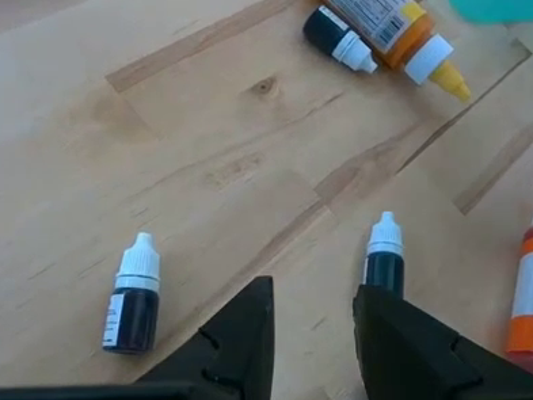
### The small dark vial near x=332, y=40 on the left side of the tool? Write 1 for yes and 0 for no.
0

